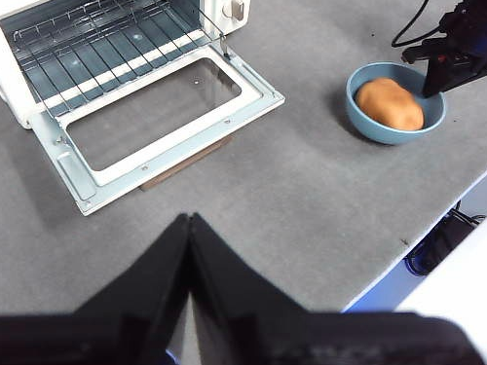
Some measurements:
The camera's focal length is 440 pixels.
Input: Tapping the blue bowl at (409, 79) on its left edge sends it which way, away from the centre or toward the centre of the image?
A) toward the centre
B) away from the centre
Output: B
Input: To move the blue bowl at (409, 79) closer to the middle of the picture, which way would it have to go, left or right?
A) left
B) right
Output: A
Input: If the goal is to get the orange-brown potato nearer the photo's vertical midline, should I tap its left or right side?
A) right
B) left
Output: A
